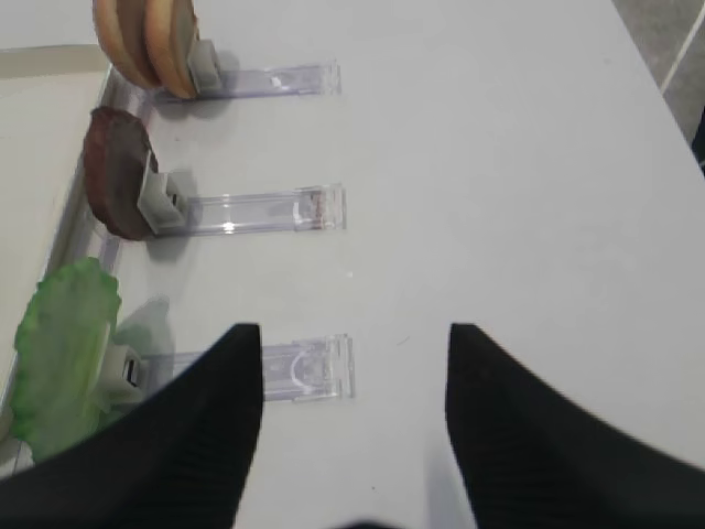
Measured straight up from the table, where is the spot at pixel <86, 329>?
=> 2.5 inches.
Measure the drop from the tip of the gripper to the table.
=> 8.1 inches.
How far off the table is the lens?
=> 12.7 inches.
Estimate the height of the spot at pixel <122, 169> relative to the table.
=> 2.8 inches.
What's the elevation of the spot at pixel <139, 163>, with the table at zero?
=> 2.1 inches.
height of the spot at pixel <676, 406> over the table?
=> 0.0 inches.
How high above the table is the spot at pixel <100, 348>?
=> 2.1 inches.
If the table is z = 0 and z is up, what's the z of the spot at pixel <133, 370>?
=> 1.0 inches.
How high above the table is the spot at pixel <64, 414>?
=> 2.5 inches.
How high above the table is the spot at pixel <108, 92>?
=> 0.8 inches.
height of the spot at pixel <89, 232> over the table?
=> 0.0 inches.
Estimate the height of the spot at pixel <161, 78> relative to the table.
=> 1.8 inches.
